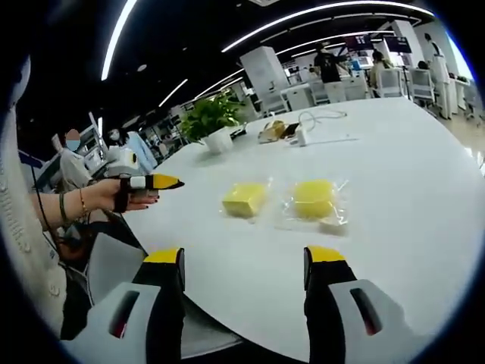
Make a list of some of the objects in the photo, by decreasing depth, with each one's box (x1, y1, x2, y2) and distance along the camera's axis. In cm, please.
- white chair: [260, 90, 289, 115], 321.9 cm
- white chair: [309, 80, 330, 105], 251.9 cm
- potted green plant: [180, 95, 242, 154], 76.5 cm
- white power adapter: [296, 124, 309, 147], 52.0 cm
- yellow sponge: [223, 184, 265, 218], 35.3 cm
- yellow sponge: [294, 180, 333, 218], 27.0 cm

